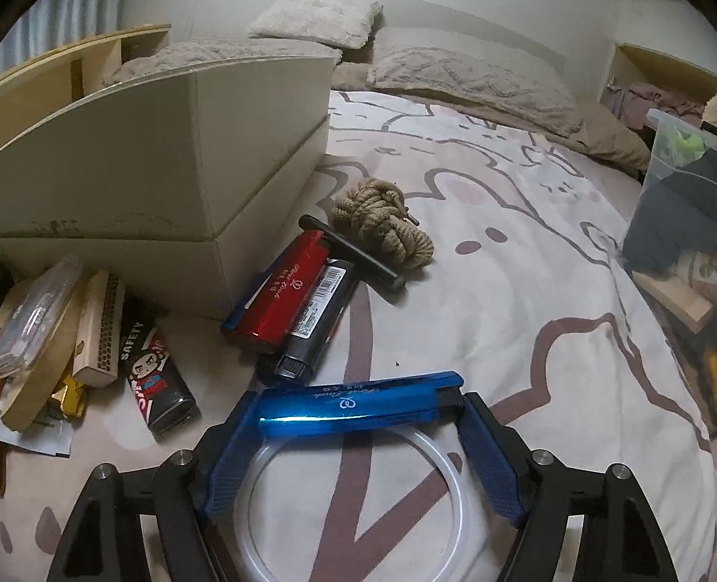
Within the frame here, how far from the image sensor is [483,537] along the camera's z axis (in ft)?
0.25

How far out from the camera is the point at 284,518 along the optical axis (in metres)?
0.08

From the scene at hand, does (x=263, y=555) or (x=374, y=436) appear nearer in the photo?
(x=263, y=555)

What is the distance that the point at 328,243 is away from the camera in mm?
172

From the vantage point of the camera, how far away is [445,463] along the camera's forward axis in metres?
0.10

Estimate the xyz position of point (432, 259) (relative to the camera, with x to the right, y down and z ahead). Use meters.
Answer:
(0.048, -0.021, 0.196)

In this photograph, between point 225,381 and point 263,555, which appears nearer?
point 263,555

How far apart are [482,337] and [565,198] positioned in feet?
1.14

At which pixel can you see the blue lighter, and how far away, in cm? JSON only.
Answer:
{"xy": [360, 402], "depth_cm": 10.5}

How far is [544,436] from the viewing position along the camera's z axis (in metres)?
0.11

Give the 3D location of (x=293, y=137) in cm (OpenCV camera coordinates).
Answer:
(-4.5, -10.8, 19.0)

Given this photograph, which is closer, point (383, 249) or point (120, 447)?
point (120, 447)

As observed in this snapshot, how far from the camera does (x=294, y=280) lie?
0.15 meters

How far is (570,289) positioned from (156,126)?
0.27m

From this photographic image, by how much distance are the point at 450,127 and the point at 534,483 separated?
60.7 centimetres

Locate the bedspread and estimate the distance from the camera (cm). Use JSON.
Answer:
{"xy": [532, 332], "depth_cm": 15.6}

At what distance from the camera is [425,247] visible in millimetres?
176

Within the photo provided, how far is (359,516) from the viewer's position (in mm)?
84

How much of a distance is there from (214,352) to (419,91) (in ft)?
2.72
